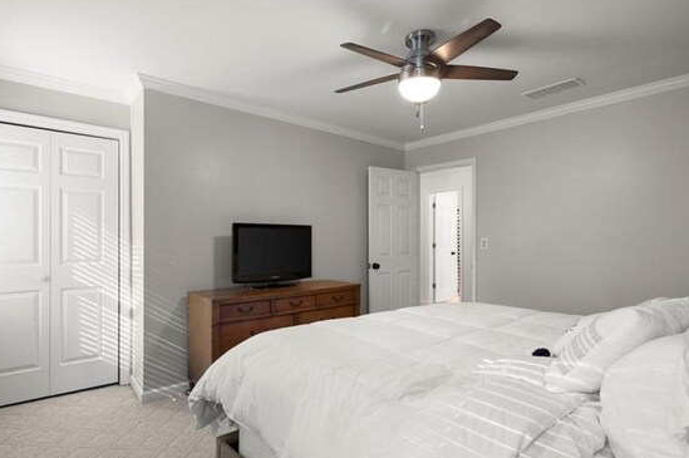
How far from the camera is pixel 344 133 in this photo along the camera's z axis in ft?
15.0

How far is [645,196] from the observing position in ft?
11.3

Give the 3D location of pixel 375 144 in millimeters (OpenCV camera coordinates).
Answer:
(376, -1023, 4955)

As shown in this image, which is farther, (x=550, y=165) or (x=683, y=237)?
(x=550, y=165)

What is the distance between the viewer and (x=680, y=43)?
2.70 m

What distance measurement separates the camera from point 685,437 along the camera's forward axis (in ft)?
3.01

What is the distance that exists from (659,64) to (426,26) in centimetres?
188

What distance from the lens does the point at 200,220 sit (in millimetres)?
3428

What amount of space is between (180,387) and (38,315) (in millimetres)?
1213

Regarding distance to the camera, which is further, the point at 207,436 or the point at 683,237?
the point at 683,237

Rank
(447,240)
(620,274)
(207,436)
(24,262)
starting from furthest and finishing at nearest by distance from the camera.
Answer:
(447,240), (620,274), (24,262), (207,436)

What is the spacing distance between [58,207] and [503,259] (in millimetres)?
4154

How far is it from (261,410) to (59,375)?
255 centimetres

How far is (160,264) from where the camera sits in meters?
3.20

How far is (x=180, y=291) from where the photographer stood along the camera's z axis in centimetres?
330

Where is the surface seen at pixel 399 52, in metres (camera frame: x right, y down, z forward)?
(0.36, -1.18, 2.73)

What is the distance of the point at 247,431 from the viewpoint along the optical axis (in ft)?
5.71

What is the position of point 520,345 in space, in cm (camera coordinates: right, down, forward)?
(77, 52, 182)

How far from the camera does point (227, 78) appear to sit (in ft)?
10.3

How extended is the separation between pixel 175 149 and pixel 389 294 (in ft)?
9.46

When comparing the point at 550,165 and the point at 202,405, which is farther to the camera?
the point at 550,165

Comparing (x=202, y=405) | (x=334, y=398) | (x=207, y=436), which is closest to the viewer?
(x=334, y=398)

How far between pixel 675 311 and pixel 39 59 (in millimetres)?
3846
